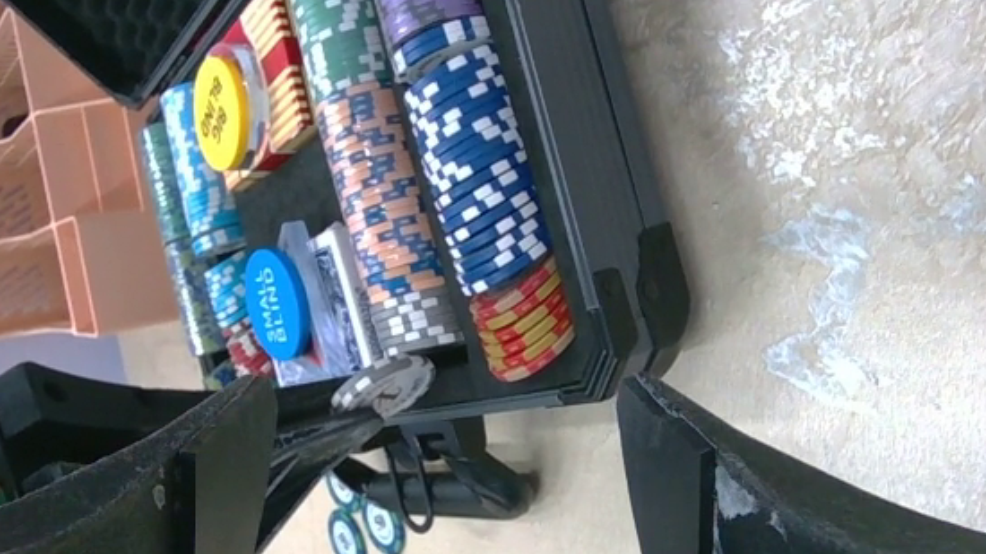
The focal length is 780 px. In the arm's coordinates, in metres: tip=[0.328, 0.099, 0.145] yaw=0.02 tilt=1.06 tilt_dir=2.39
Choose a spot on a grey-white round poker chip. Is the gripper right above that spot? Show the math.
Grey-white round poker chip: pixel (384, 389)
Going straight down, the gripper lands at: (801, 289)
Error right in the image ≈ -0.112 m
Error up in the image ≈ -0.047 m
Image right, in the arm's axes = (cos(yaw), sin(yaw)) = (cos(0.02), sin(0.02)) = (1.000, 0.020)
Image up, in the arm's axes = (-sin(yaw), cos(yaw)) = (-0.020, 1.000)
Move = error right × image right + error up × image up = -0.112 × (1.000, 0.020) + (-0.047) × (-0.020, 1.000) = (-0.111, -0.049) m
Target = tip + move = (0.328, 0.099) + (-0.111, -0.049) = (0.217, 0.050) m
Distance to move = √((-0.111)² + (-0.049)²) = 0.121 m
Lined up (within 0.02 m)? 0.121 ≥ 0.02, so no
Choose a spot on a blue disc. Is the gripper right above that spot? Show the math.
Blue disc: pixel (273, 282)
Going straight down, the gripper lands at: (801, 289)
Error right in the image ≈ -0.188 m
Error up in the image ≈ -0.019 m
Image right, in the arm's axes = (cos(yaw), sin(yaw)) = (cos(0.02), sin(0.02)) = (1.000, 0.020)
Image up, in the arm's axes = (-sin(yaw), cos(yaw)) = (-0.020, 1.000)
Move = error right × image right + error up × image up = -0.188 × (1.000, 0.020) + (-0.019) × (-0.020, 1.000) = (-0.188, -0.023) m
Target = tip + move = (0.328, 0.099) + (-0.188, -0.023) = (0.140, 0.076) m
Distance to move = √((-0.188)² + (-0.023)²) = 0.189 m
Lined up (within 0.02 m)? 0.189 ≥ 0.02, so no
